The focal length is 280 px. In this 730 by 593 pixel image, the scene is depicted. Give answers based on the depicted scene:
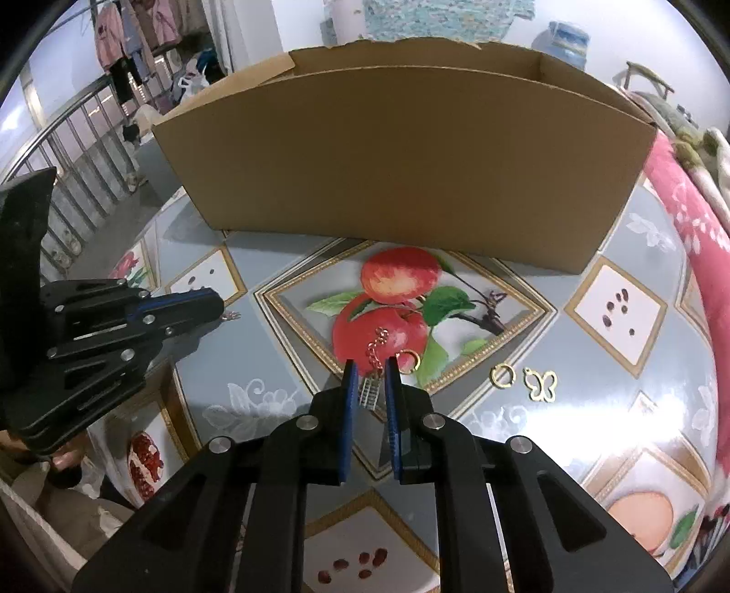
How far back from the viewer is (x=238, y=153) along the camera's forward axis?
0.140 m

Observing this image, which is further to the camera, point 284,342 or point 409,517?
point 284,342

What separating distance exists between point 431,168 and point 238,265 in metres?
0.147

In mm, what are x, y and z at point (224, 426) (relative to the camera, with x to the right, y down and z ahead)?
(-80, 68, 126)

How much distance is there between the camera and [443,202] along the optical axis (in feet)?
0.473

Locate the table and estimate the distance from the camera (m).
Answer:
[256,356], 0.148 m

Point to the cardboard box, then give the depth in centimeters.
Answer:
(402, 160), 12.7 centimeters

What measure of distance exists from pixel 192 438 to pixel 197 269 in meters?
0.131

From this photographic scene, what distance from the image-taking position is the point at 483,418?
119 millimetres

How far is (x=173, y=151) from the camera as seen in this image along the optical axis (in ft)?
0.467

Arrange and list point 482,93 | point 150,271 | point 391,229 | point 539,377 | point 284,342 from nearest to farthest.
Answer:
1. point 482,93
2. point 539,377
3. point 284,342
4. point 391,229
5. point 150,271

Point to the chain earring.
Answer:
[375,365]

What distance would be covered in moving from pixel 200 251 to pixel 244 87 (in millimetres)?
168

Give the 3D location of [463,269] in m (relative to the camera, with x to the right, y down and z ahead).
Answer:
(0.056, -0.020, 0.166)

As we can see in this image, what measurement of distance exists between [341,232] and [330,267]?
27 mm

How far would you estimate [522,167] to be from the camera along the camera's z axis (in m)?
0.109

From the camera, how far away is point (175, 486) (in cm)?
4.7

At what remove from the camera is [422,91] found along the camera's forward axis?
0.301 ft

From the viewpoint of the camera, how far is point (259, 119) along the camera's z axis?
0.117 meters

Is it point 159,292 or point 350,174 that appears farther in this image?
point 159,292
